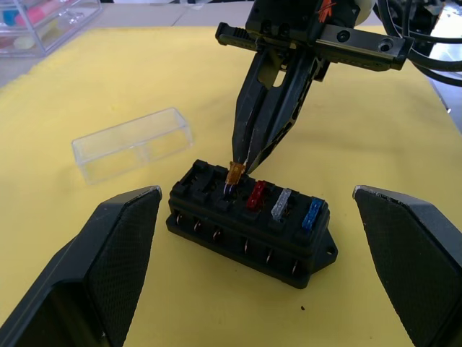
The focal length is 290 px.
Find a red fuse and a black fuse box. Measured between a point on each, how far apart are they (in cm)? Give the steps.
Red fuse: at (254, 204), depth ≈ 16.7 cm
Black fuse box: at (281, 249), depth ≈ 15.8 cm
Gap in the image plane ≈ 2.8 cm
Depth gap = 16.7 - 15.8 = 0.9 cm
Distance = √(gap in the image plane² + depth gap²) = √(2.8² + 0.9²) = 2.9 cm
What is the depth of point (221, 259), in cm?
18.2
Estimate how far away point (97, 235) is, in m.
0.065
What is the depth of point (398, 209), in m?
0.076
